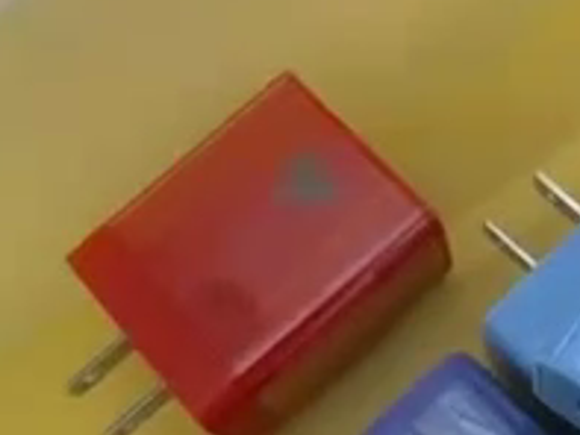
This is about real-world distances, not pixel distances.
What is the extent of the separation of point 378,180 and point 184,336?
0.143ft

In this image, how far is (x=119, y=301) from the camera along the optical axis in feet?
0.567

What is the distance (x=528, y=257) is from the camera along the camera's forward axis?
186 millimetres

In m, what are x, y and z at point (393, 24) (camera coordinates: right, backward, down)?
(0.023, -0.211, -0.041)

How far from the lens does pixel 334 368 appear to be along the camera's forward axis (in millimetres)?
179

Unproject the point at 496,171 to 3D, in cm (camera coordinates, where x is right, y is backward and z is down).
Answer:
(4.3, -19.6, -0.9)

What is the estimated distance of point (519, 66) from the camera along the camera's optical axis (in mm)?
204

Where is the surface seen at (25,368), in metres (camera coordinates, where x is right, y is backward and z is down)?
(-0.055, -0.204, 0.032)

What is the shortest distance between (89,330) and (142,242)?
0.122 feet

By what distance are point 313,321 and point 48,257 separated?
0.223 ft

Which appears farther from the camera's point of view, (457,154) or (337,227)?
(457,154)

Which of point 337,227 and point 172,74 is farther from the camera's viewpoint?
point 172,74

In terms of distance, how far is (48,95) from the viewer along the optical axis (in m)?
0.183

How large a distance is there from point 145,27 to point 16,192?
0.040 metres

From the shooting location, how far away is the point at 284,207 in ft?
0.564

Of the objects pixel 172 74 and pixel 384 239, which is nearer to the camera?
pixel 384 239

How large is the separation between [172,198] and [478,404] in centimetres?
7.0

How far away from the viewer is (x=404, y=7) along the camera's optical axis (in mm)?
211

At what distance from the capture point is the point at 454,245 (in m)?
0.191

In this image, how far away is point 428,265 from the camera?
0.174 meters

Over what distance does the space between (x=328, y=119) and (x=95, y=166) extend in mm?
49
